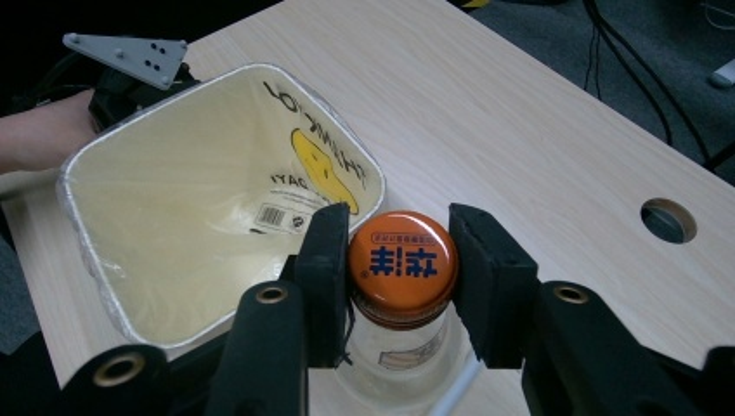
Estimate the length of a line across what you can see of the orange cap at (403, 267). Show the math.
Physical span ≈ 2.7 cm
Edge pixels: (403, 212), (403, 328)
Span in the image = 328 − 212 = 116 px
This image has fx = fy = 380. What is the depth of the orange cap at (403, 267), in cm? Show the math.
Depth = focal length × physical span ÷ span in the image = 380 × 2.7 ÷ 116 = 8.8 cm
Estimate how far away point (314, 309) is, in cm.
7.5
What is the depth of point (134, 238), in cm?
23.7
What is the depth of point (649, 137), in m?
0.41
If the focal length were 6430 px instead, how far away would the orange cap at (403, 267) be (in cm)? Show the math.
Depth = focal length × physical span ÷ span in the image = 6430 × 2.7 ÷ 116 = 149.7 cm
